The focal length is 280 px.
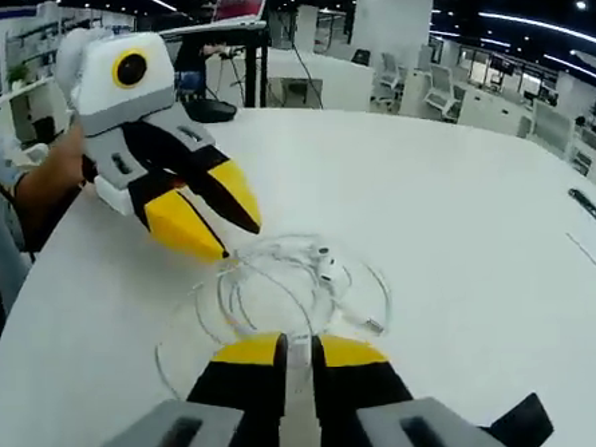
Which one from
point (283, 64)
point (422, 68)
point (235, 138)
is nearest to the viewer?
point (235, 138)

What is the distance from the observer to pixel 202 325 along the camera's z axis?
0.146 meters

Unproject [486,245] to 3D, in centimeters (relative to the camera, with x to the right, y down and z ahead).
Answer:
(19.1, 2.4, 24.2)

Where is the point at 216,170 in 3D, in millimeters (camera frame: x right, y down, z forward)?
(-51, -33, 170)

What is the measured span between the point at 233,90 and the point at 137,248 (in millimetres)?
1841

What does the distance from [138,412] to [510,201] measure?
479 mm

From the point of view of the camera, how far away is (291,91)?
2.346 meters

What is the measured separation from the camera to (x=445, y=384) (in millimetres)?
126

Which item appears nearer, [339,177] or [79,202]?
[79,202]

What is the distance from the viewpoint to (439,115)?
2.982 meters

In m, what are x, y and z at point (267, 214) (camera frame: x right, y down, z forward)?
(-0.026, -0.007, 0.240)

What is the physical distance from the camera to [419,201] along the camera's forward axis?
0.295m

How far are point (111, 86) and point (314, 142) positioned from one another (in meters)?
0.296

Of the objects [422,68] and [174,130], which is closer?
[174,130]

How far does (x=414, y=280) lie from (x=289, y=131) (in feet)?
1.034

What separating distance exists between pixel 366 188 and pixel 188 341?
0.781 ft

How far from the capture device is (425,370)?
13.5 cm

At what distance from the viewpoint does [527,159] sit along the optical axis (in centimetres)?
53.2

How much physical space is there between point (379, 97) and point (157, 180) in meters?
4.684

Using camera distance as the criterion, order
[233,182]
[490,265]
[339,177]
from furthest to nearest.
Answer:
[339,177]
[490,265]
[233,182]

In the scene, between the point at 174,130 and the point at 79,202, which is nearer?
the point at 174,130

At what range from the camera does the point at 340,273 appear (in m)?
0.193

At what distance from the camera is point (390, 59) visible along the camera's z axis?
3735 mm
